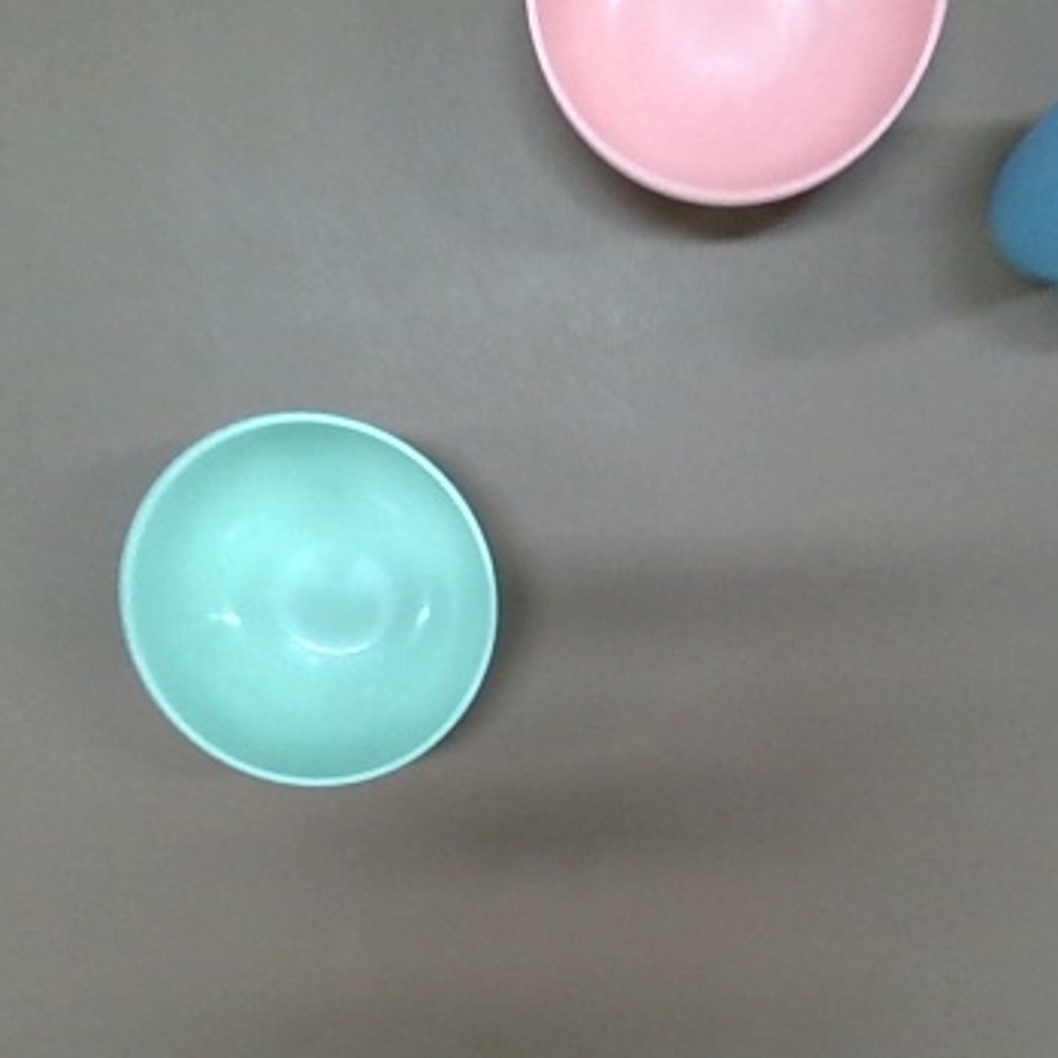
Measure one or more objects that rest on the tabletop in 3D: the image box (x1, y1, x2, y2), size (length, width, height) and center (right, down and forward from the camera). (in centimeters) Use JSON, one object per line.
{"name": "mint green bowl", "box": [121, 414, 499, 786], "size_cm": [13.4, 13.0, 5.2], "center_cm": [-7.9, 2.6, 44.9]}

